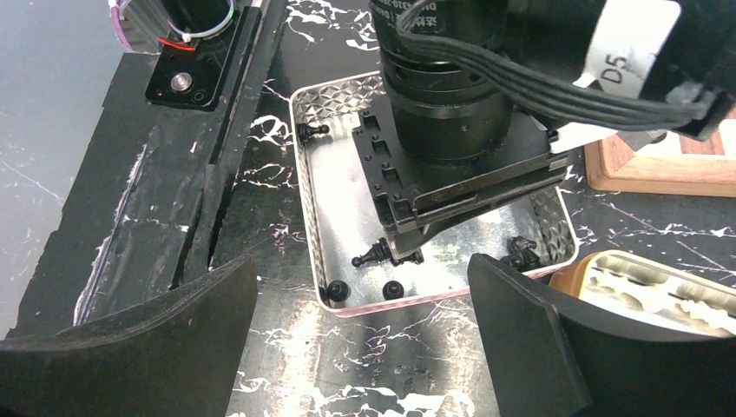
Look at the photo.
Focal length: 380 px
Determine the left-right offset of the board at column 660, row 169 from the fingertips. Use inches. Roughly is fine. right: 9 inches
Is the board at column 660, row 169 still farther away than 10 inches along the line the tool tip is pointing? nope
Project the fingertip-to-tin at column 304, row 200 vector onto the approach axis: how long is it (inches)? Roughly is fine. 4 inches
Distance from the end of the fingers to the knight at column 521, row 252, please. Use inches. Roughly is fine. 7 inches
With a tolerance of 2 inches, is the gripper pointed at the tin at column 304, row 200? nope
